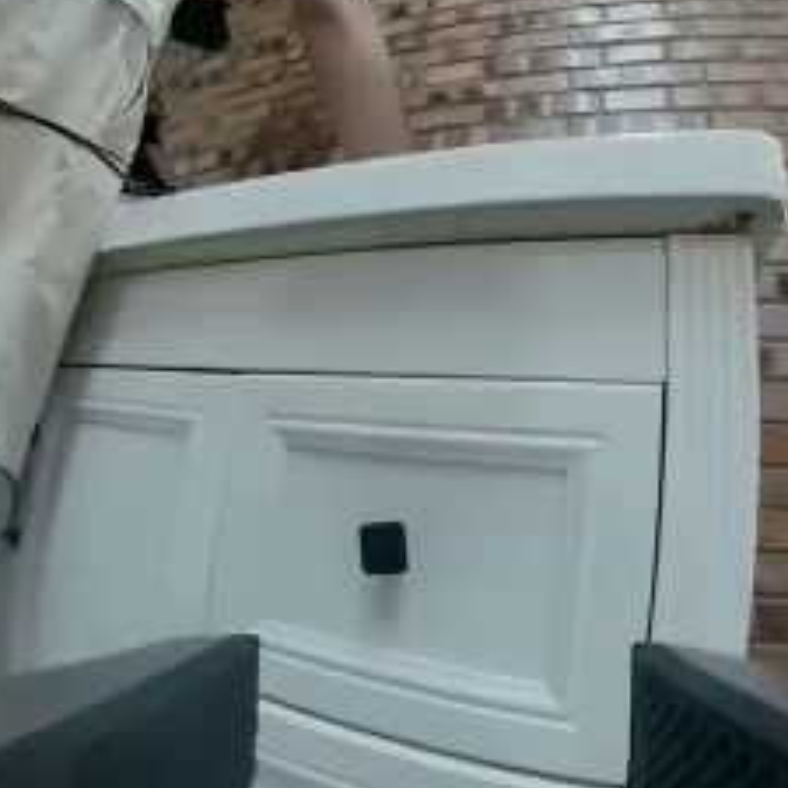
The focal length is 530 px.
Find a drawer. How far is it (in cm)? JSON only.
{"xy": [502, 604], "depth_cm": 28.6}
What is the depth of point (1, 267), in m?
0.35
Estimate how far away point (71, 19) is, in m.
0.37
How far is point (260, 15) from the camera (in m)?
1.37
